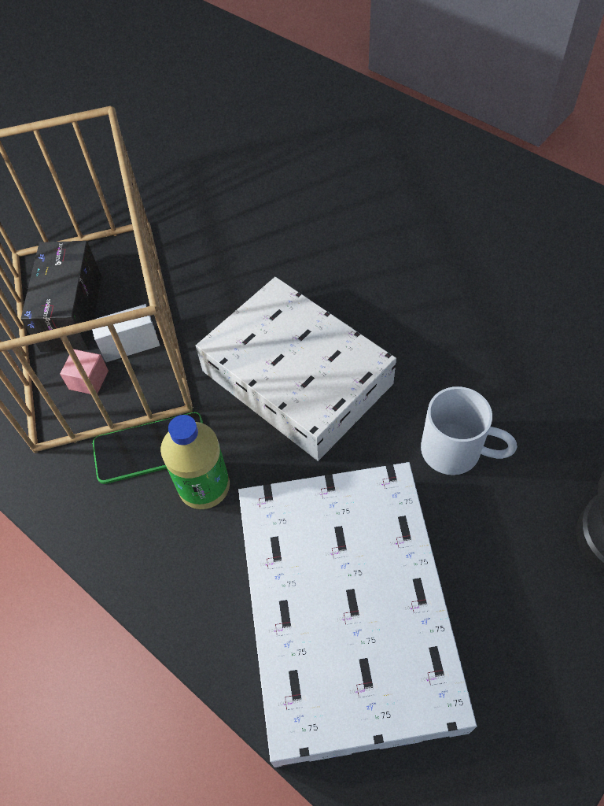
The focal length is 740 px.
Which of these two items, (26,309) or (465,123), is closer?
(26,309)

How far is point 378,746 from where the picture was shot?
727mm

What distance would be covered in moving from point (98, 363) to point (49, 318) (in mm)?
86

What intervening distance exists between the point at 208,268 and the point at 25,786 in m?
0.99

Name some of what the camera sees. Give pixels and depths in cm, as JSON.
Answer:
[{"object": "phone", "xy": [131, 450], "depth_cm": 93.4}, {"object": "bottle", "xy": [195, 463], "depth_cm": 80.6}]

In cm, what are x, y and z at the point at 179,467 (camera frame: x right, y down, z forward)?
(-13.4, 7.1, 80.9)

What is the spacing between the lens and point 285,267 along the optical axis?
1093 millimetres

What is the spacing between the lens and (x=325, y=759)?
0.75 metres

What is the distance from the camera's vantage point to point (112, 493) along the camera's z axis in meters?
0.91

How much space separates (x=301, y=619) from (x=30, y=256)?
70.9 cm

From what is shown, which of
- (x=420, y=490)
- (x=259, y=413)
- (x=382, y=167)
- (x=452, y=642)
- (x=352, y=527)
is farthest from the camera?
(x=382, y=167)

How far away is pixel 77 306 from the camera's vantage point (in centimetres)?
98.7

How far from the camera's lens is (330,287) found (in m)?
1.07

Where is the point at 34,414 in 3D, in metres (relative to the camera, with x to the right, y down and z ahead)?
(-0.352, 0.015, 0.970)

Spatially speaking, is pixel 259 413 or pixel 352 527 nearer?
pixel 352 527

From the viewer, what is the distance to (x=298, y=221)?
114.0 cm

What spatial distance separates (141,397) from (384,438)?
12.10 inches

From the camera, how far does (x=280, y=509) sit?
0.83 meters
